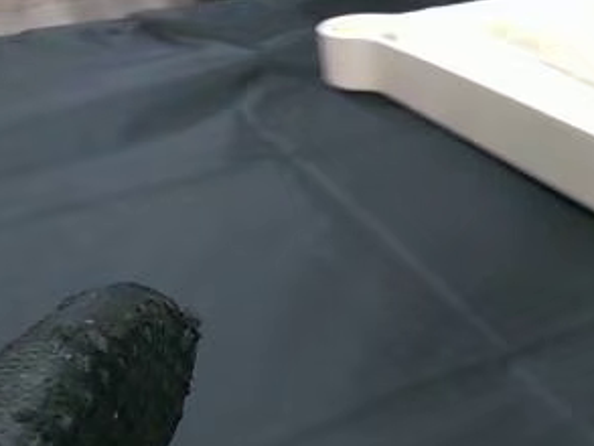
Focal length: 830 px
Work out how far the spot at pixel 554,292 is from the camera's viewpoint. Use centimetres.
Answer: I'd estimate 29.4 cm.
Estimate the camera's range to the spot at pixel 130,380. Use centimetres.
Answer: Roughly 8.5 cm from the viewpoint.
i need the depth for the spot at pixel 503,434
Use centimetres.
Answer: About 23.1 cm.
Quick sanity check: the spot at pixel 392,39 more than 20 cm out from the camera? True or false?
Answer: True.
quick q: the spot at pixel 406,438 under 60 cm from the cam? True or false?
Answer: True.
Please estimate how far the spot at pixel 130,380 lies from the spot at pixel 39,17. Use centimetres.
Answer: Just about 110.1 cm.
